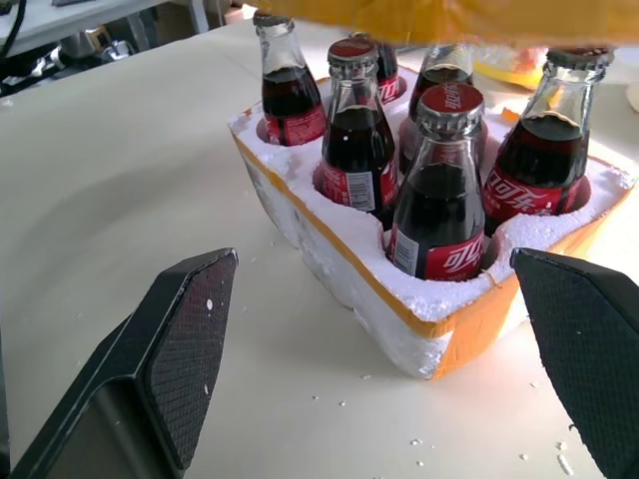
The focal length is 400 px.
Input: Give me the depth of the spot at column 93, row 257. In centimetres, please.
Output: 38.8
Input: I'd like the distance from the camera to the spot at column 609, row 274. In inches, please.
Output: 2.9
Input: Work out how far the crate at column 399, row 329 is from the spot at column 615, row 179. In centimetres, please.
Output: 15.1
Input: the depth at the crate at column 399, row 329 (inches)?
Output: 8.5
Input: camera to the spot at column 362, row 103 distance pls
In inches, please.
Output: 8.9
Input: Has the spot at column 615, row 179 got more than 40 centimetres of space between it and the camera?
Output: no
